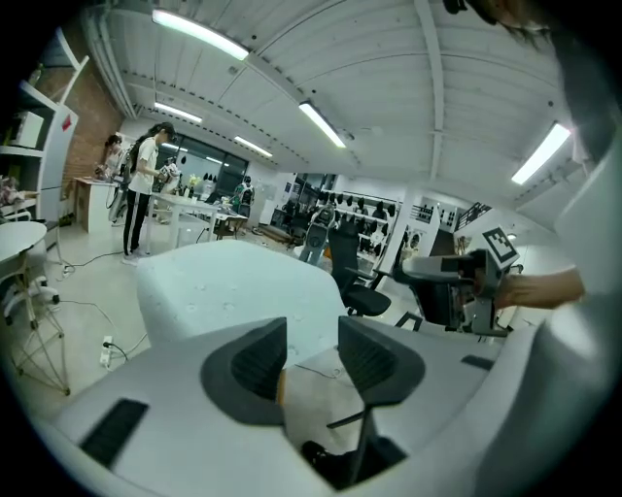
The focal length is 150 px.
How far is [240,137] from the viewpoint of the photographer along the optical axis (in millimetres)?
3046

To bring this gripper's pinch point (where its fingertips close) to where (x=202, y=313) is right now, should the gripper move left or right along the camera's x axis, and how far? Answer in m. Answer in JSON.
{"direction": "left", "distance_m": 0.215}

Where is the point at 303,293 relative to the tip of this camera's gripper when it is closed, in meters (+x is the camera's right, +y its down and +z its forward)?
(-0.031, 0.096, 0.343)

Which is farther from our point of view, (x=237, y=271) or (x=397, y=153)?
(x=397, y=153)

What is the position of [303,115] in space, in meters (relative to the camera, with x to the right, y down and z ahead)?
(-0.138, -2.527, 2.229)

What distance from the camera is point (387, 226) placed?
8.929ft

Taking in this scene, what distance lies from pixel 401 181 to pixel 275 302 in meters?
3.966

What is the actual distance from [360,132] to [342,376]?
3.528 meters

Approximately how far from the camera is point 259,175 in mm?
4703

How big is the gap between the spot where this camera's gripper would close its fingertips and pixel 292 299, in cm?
31.1

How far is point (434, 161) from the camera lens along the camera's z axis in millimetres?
1887

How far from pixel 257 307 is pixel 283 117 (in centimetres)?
358.9

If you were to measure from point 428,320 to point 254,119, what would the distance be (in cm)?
425.8

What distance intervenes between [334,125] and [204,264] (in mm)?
3211

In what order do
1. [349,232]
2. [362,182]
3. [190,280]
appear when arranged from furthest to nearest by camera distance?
[362,182]
[349,232]
[190,280]

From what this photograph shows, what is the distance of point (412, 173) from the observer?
2.815m

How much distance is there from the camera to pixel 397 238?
3086 millimetres

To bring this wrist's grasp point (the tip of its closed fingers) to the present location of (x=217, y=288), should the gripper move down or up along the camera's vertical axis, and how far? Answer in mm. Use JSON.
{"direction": "down", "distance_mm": 49}

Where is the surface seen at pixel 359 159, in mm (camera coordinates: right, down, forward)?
(1250, -2279, 3376)

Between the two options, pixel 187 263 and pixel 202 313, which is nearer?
pixel 202 313

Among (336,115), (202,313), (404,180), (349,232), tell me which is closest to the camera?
(202,313)

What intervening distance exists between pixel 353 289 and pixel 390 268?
2425mm

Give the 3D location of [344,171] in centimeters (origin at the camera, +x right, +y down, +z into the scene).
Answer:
(100.9, -228.8, 406.2)

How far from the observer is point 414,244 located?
15.826 ft

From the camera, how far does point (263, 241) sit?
4.072 meters

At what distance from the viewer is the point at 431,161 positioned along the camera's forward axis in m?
2.150

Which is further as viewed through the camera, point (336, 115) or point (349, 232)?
point (336, 115)
